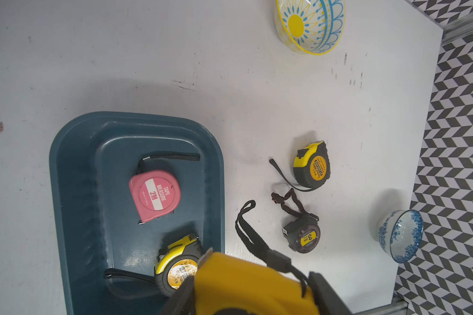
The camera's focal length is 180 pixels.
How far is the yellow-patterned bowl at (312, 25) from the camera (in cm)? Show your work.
Actual size ≈ 11.4 cm
Opposite edges: (275, 27), (343, 27)
Size in the image = 343 − 275 = 68 px
Distance = focal length × actual size ÷ size in the image = 180 × 11.4 ÷ 68 = 30.2 cm
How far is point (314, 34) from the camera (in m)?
0.322
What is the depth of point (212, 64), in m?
0.286
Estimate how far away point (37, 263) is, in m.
0.229
